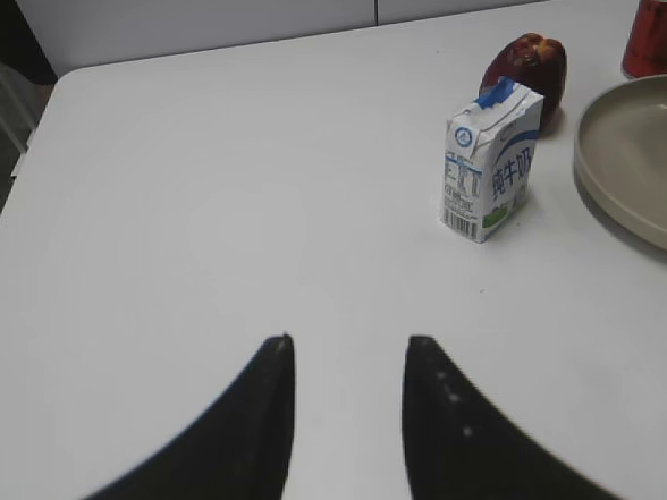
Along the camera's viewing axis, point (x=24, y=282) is 44.9 cm out.
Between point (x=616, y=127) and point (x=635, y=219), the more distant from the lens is point (x=616, y=127).
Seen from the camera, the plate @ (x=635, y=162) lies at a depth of 44.7 cm.
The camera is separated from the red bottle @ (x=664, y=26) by 47.4 cm.
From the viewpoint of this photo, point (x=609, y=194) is 39.3 cm away.
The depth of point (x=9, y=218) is 49.8 cm.
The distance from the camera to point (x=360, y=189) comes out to 47.0 cm.
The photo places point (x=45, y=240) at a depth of 47.6 cm.
